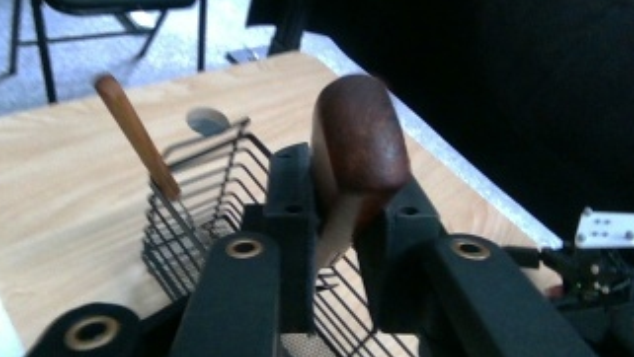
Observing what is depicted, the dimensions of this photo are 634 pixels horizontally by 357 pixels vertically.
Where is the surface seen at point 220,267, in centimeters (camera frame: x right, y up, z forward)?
(-1.5, -1.4, 6.7)

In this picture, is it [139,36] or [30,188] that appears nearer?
[30,188]

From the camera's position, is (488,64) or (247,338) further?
(488,64)

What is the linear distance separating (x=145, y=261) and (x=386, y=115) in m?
0.322

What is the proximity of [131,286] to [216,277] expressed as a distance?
0.303 m

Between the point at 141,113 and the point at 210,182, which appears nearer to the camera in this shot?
the point at 210,182

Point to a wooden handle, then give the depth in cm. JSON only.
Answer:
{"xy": [358, 142], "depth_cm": 7.1}

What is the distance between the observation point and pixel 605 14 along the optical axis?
42.24 inches

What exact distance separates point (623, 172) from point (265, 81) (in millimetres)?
1028

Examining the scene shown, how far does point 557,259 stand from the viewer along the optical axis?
0.446m

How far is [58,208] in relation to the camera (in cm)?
35.2

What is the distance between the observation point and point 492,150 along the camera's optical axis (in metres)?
1.369

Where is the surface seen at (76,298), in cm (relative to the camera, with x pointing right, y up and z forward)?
(-17.9, -9.0, 30.9)

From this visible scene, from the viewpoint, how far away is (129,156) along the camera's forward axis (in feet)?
1.361

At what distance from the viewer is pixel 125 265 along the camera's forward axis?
340mm

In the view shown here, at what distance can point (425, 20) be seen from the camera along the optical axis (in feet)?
4.631

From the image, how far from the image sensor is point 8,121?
39.3cm

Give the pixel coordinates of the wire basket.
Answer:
(214, 192)

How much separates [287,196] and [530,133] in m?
1.346
